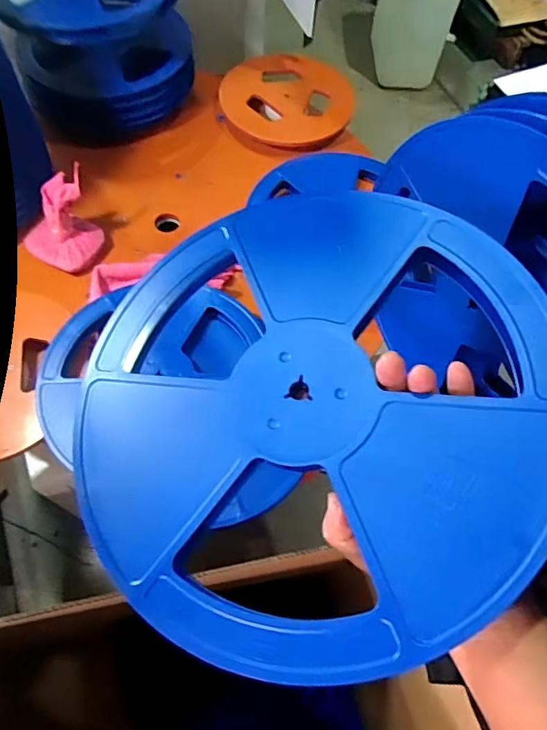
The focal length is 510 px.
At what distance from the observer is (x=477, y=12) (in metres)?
1.67

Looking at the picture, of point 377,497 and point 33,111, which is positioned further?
point 33,111

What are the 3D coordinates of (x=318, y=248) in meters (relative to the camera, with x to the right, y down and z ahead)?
(0.034, -0.087, 0.381)

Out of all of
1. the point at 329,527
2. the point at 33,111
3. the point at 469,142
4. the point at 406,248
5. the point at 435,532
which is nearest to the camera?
the point at 435,532

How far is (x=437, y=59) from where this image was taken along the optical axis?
5.343 feet

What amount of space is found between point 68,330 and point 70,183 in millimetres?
233

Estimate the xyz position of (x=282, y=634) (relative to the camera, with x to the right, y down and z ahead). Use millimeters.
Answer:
(5, 149, 281)

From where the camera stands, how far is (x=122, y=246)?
0.87 m

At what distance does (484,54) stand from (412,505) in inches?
76.48

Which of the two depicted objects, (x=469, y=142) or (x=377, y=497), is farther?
(x=469, y=142)

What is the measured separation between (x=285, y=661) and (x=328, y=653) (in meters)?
0.02

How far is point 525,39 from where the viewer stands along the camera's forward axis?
168.0cm

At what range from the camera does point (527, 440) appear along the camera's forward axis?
0.941 feet

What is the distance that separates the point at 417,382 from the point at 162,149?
81.6 centimetres

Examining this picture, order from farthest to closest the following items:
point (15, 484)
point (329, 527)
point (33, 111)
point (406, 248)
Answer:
point (15, 484), point (33, 111), point (406, 248), point (329, 527)

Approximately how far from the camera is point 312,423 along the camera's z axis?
0.33 m

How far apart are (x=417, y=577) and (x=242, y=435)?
0.440 ft

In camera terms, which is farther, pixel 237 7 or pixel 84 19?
pixel 237 7

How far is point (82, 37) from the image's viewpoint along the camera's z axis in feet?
2.73

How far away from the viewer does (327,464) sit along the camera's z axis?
0.31 meters

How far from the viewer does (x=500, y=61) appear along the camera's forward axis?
68.37 inches

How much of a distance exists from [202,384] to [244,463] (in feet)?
0.22

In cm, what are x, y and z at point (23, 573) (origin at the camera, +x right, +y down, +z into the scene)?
(-51.6, 43.0, 104.7)
